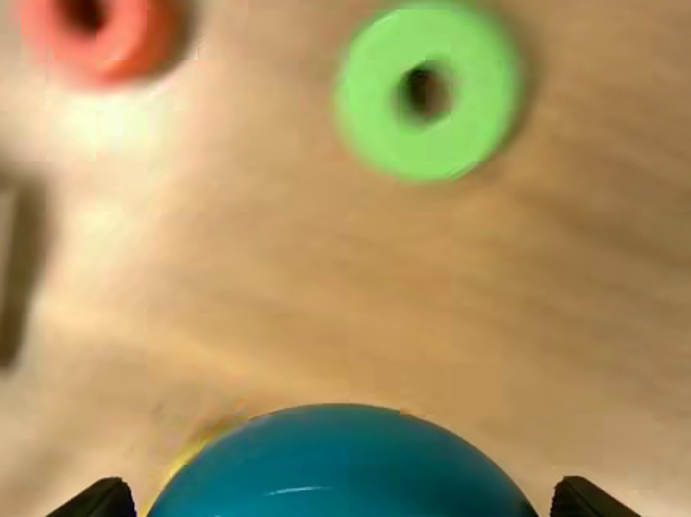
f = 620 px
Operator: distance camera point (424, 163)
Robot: It's 17.9 centimeters away.
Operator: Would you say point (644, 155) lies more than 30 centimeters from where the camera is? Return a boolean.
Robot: False
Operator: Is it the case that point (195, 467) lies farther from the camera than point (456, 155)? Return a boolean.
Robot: False
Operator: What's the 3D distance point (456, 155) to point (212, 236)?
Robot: Around 8.8 centimeters, point to point.
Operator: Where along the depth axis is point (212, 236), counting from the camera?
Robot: The depth is 21.4 centimeters.
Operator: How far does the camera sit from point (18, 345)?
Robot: That's 23.5 centimeters.
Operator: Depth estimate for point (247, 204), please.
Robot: Maybe 20.9 centimeters.
